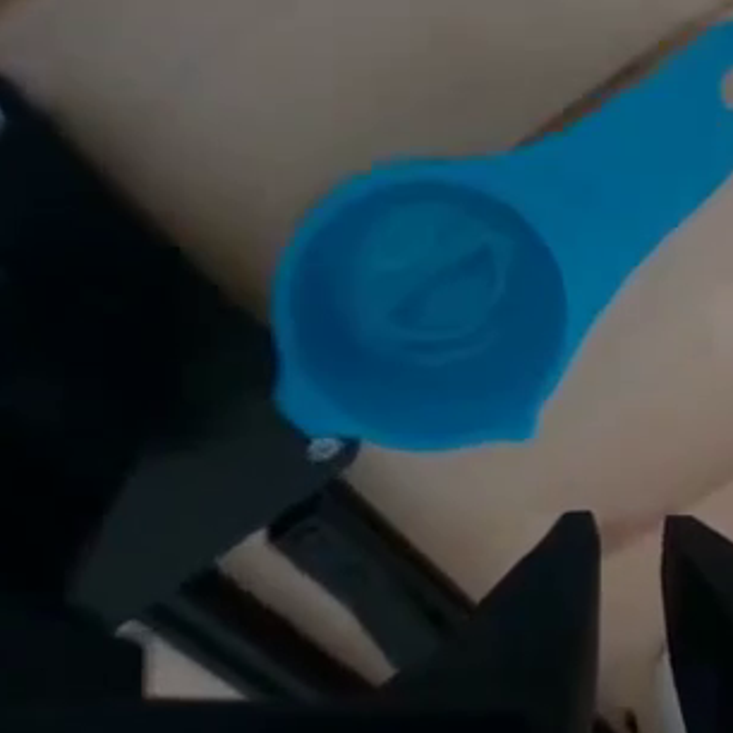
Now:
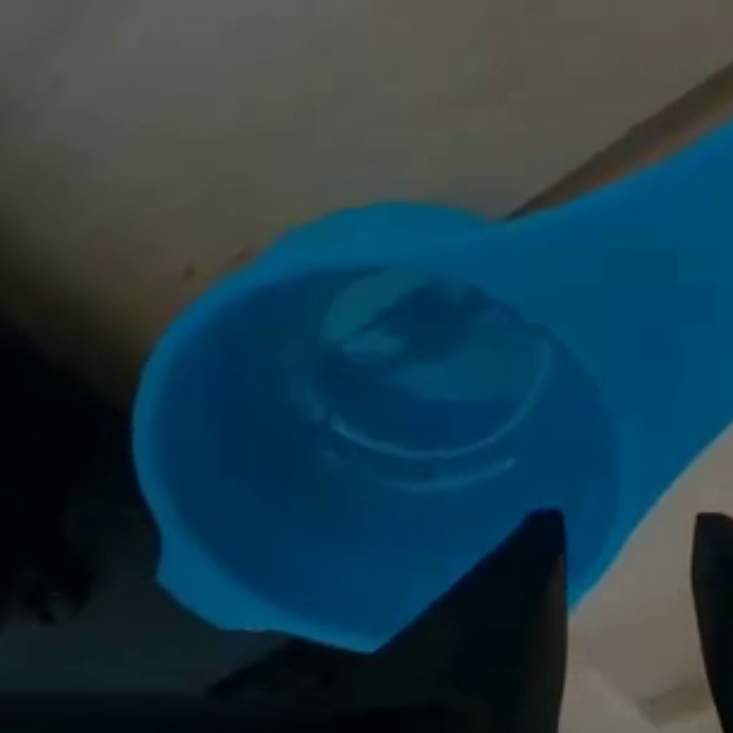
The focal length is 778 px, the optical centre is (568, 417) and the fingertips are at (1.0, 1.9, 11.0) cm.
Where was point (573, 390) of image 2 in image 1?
[531, 269]
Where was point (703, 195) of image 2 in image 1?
[604, 146]
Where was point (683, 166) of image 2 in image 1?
[593, 130]
